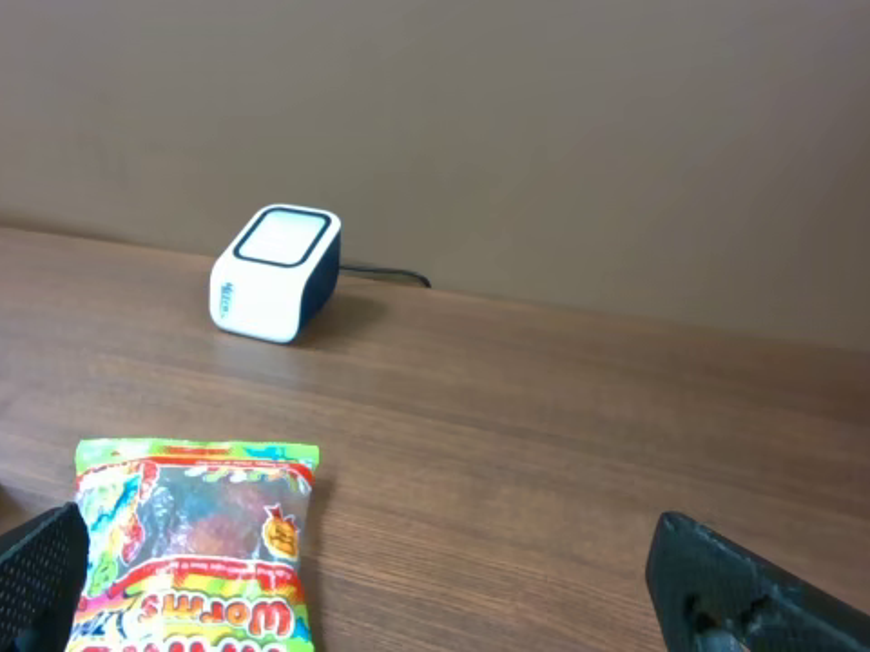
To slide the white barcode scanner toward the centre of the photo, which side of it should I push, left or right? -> left
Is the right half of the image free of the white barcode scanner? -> yes
